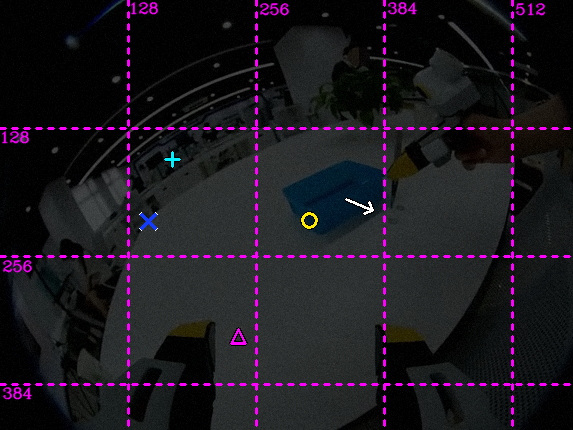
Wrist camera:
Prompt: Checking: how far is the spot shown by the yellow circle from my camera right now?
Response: 29.9 cm

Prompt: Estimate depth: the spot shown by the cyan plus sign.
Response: 409.6 cm

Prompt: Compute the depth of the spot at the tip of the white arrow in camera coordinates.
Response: 31.8 cm

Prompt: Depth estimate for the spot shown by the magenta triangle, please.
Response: 20.7 cm

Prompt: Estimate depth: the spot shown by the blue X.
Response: 81.5 cm

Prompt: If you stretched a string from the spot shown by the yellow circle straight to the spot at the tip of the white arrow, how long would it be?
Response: 11.8 cm

